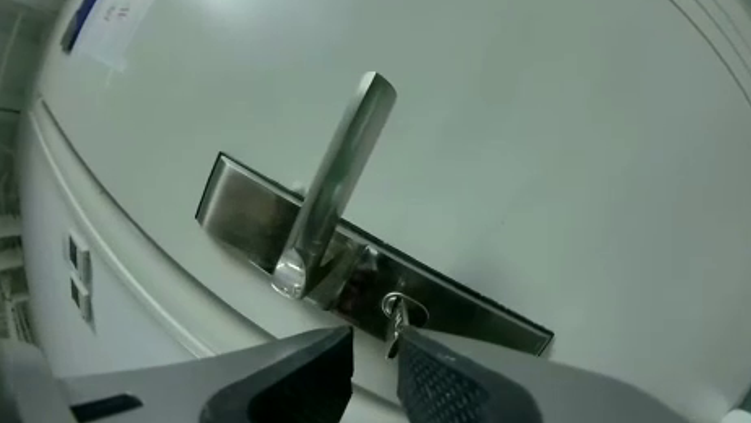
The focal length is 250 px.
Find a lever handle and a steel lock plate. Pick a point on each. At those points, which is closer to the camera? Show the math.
Lever handle: pixel (347, 161), depth ≈ 11.7 cm
Steel lock plate: pixel (483, 309), depth ≈ 16.8 cm
Compare the depths: 11.7 < 16.8
Closer: lever handle
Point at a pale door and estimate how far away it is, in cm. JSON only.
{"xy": [542, 31], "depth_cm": 16.0}
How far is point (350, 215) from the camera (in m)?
0.18
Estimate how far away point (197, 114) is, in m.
0.20
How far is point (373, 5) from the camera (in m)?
0.18
